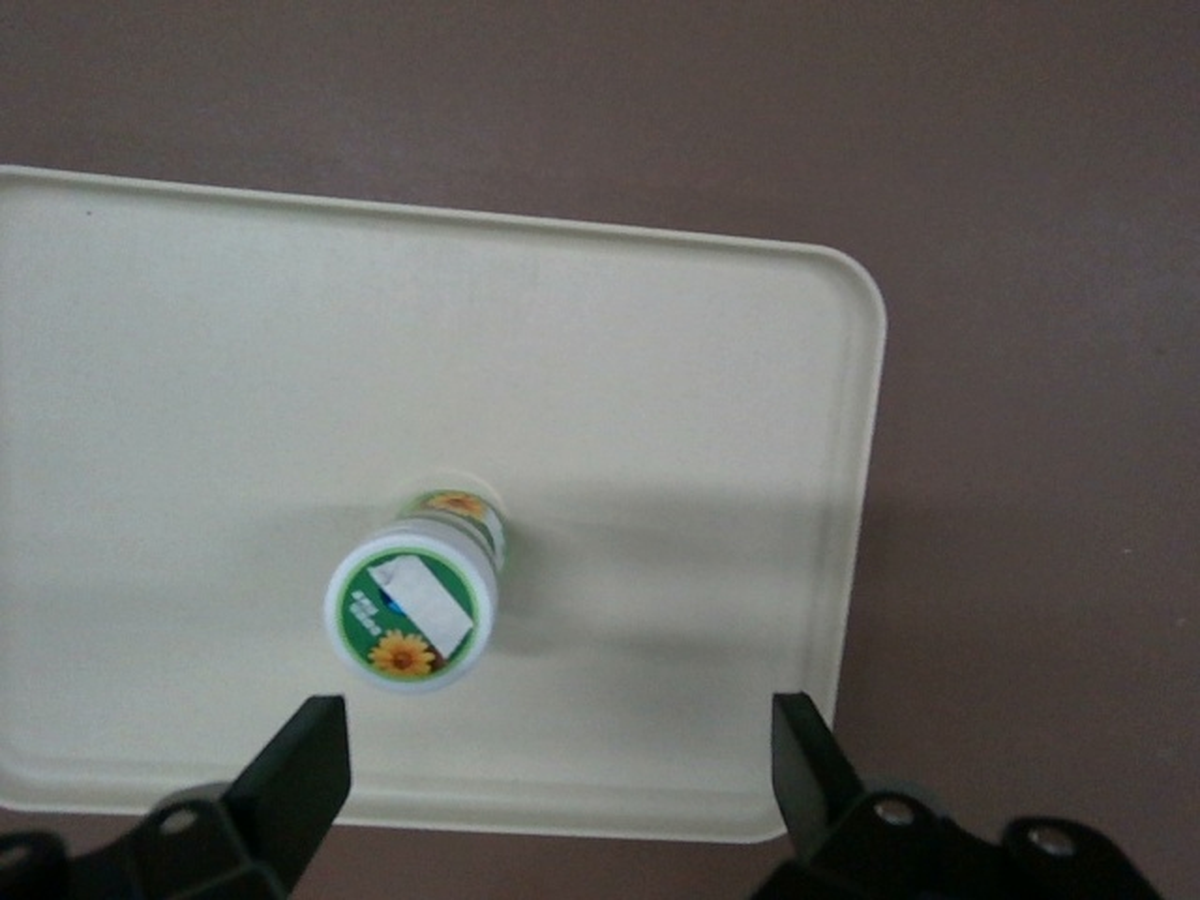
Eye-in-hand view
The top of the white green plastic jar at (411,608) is 8.5 cm above the table.
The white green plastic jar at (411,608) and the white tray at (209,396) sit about 14.4 cm from each other.
